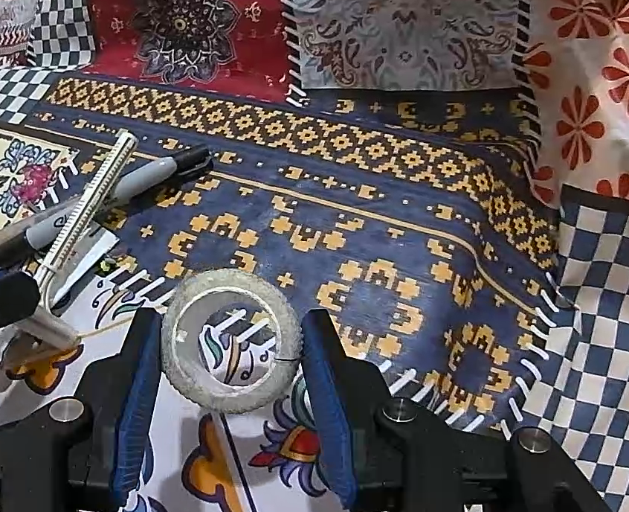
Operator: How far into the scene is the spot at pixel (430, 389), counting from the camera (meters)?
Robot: 0.16
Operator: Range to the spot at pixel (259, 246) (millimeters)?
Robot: 194
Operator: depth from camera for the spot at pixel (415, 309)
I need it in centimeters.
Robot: 18
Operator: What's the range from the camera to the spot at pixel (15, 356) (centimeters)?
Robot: 17
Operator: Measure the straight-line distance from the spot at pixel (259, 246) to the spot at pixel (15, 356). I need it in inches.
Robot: 5
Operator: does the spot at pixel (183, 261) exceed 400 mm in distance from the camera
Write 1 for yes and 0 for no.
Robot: 0
